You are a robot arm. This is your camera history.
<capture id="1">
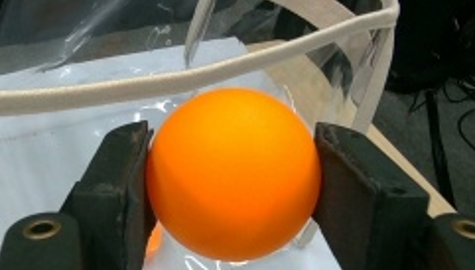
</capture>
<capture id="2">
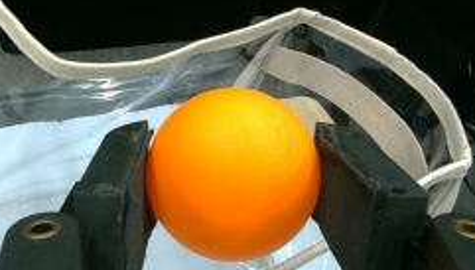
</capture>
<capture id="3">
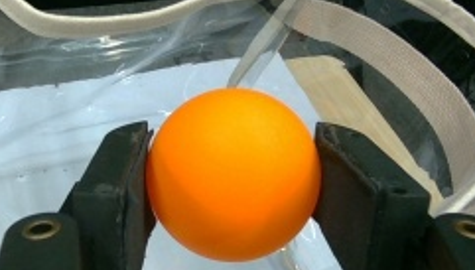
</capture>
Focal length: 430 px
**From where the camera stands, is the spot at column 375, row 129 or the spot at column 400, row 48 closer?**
The spot at column 400, row 48

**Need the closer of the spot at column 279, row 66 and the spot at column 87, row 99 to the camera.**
The spot at column 87, row 99

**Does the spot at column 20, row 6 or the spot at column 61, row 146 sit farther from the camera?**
The spot at column 61, row 146

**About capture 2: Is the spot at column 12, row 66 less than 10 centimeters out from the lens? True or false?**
False

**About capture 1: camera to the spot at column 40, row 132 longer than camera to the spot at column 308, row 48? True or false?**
True

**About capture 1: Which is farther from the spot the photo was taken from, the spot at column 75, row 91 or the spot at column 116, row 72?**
The spot at column 116, row 72

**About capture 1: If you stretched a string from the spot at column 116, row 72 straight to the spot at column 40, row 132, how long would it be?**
11.6 centimeters

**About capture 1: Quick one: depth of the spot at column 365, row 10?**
30.6 centimeters

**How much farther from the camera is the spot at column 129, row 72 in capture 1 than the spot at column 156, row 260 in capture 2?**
11.3 centimeters

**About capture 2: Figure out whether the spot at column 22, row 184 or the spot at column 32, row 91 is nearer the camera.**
The spot at column 32, row 91

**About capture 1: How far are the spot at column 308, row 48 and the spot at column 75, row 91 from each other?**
11.0 centimeters

